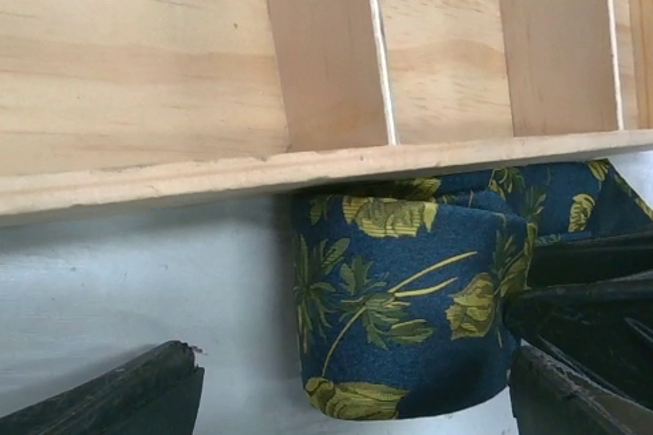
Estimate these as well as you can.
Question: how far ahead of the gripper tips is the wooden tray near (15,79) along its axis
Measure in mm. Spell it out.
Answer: Thirty-nine millimetres.

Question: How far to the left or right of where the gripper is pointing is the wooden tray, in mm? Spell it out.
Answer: Left seventy-seven millimetres.

